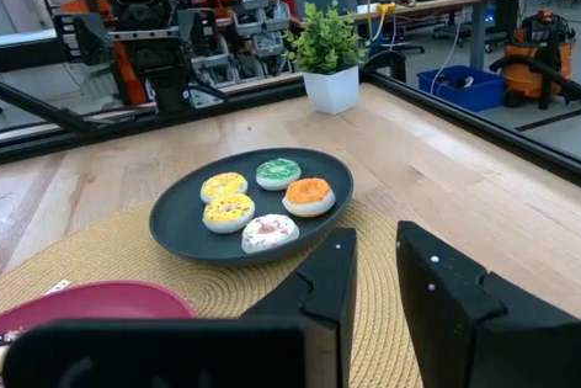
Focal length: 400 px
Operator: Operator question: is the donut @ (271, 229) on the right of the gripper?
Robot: Nope
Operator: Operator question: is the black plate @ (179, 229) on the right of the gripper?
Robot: Nope
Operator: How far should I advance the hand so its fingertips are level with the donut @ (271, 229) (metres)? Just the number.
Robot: 0.204
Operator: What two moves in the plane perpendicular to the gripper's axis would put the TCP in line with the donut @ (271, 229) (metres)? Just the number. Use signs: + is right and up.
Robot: -0.067, -0.112
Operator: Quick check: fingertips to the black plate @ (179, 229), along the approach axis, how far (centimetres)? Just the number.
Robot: 23.2
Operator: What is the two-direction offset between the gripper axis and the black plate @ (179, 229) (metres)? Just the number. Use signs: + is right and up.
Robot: -0.159, -0.128
